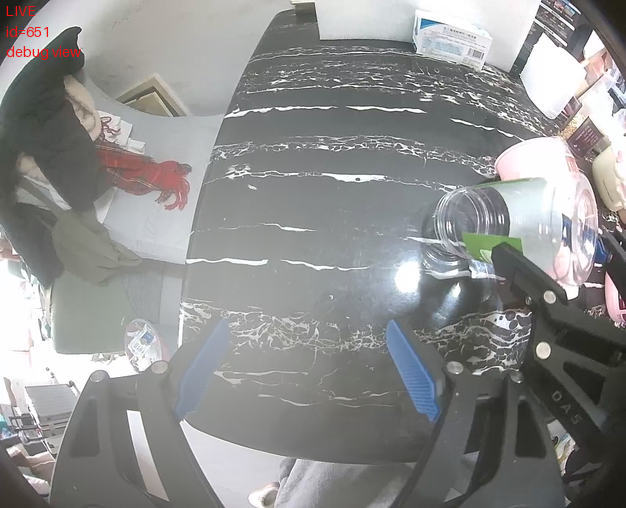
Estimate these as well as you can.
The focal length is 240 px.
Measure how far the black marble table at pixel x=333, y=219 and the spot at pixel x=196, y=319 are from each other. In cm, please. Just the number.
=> 16.3
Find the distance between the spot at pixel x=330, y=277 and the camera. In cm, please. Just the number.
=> 20.1
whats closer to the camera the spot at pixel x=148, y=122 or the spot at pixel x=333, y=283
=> spot at pixel x=333, y=283
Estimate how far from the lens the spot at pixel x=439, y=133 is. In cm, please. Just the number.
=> 21.7
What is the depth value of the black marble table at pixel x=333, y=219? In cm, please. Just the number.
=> 21.3
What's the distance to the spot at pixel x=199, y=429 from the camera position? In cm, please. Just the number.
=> 18.6
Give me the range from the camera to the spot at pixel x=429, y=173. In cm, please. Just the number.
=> 20.9
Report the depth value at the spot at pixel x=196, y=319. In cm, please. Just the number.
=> 21.2
